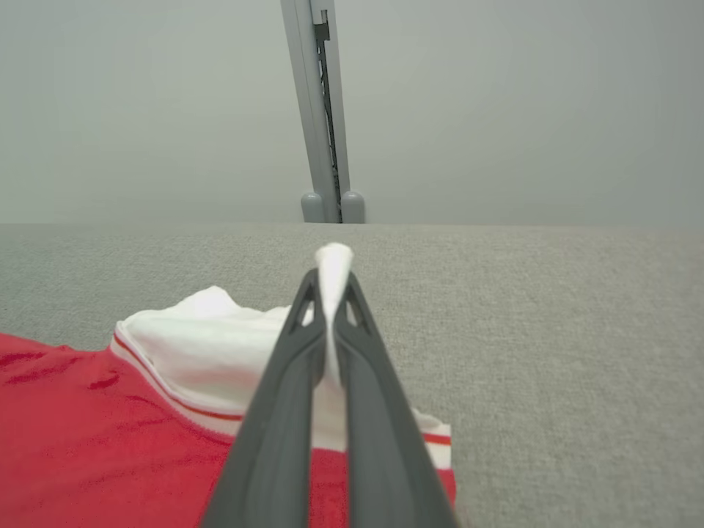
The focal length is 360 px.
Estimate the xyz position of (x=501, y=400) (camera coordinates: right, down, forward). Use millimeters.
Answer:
(71, 65, 174)

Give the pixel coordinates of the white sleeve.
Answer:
(333, 293)

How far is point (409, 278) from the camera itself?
0.812ft

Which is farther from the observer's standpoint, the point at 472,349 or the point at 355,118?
the point at 355,118

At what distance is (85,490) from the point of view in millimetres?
140

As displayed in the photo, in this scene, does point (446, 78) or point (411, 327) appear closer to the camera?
point (411, 327)

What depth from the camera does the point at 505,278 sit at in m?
0.243

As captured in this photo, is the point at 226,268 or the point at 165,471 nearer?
the point at 165,471

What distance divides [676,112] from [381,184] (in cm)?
38.1

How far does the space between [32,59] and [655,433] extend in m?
0.824

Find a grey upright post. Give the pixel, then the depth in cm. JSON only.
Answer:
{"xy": [320, 110], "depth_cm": 51.5}

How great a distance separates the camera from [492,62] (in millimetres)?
437

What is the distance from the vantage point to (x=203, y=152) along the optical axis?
57.4 centimetres

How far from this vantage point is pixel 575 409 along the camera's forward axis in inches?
6.67

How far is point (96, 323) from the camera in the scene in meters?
0.225

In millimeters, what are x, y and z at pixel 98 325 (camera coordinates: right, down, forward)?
(-166, 41, 224)

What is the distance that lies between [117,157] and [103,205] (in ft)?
0.448

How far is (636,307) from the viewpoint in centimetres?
21.7

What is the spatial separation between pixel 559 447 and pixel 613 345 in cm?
7.4
